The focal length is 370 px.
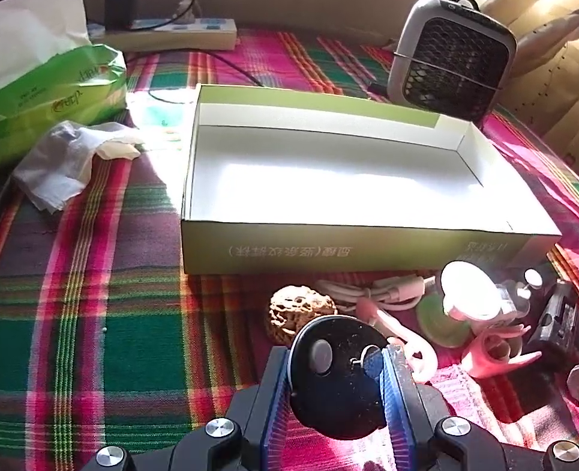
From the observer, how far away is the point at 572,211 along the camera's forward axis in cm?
31.0

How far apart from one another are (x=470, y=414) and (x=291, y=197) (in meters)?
0.159

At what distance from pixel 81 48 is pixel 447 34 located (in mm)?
326

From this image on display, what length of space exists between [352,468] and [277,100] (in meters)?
0.243

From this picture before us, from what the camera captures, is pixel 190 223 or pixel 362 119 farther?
pixel 362 119

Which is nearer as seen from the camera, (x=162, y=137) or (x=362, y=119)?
(x=162, y=137)

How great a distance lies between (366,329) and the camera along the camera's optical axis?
0.392 ft

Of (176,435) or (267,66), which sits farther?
(267,66)

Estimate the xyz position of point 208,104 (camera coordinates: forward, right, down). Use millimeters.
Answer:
(258, -61, -97)

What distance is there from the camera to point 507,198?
25.8 centimetres

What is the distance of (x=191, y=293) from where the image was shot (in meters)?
0.170

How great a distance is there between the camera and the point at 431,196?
0.851 feet

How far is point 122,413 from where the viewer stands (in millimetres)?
125

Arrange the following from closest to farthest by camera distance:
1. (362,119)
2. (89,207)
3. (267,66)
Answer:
(89,207) → (362,119) → (267,66)

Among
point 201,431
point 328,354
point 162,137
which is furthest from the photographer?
point 162,137

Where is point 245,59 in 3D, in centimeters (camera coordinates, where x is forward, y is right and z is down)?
(39.8, -5.6, -20.6)

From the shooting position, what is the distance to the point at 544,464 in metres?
0.054

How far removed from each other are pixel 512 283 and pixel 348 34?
0.549 metres

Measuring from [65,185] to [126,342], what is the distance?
0.350ft

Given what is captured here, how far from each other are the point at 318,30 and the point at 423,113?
1.247ft

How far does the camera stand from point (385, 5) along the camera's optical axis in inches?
21.82

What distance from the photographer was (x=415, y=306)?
0.184 m

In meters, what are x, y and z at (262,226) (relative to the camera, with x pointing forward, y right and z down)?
(0.159, -0.012, -0.004)
